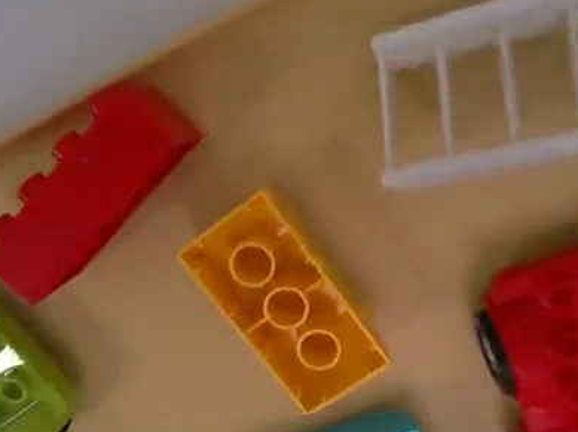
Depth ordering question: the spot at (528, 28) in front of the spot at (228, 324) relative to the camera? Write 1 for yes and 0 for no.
1
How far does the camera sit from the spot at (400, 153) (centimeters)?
18.1 cm.
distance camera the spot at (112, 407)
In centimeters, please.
20.7 cm.
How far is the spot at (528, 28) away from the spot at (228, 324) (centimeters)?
12.7 cm.
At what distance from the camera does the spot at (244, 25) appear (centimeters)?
17.7 cm.
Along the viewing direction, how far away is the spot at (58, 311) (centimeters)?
20.1 cm.
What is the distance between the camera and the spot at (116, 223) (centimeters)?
17.9 cm.
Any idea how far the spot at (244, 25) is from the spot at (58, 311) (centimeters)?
11.4 cm.
